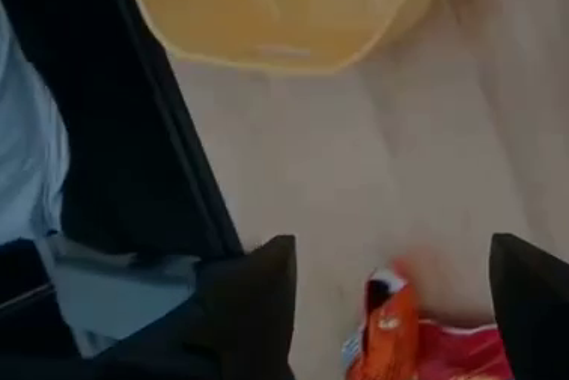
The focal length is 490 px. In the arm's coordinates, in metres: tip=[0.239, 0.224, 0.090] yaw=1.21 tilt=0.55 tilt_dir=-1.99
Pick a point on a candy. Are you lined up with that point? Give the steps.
Candy: at (432, 376)
Going straight down, the gripper lands at: (495, 150)
Error right in the image ≈ -0.011 m
Error up in the image ≈ -0.094 m
Image right, in the arm's axes = (cos(yaw), sin(yaw)) = (cos(1.21), sin(1.21)) = (0.353, 0.936)
Image up, in the arm's axes = (-sin(yaw), cos(yaw)) = (-0.936, 0.353)
Move = error right × image right + error up × image up = -0.011 × (0.353, 0.936) + (-0.094) × (-0.936, 0.353) = (0.084, -0.043) m
Goal = tip + move = (0.239, 0.224) + (0.084, -0.043) = (0.323, 0.181) m
Length of the move = √(0.084² + (-0.043)²) = 0.094 m
Lined up (within 0.02 m)? 0.094 ≥ 0.02, so no
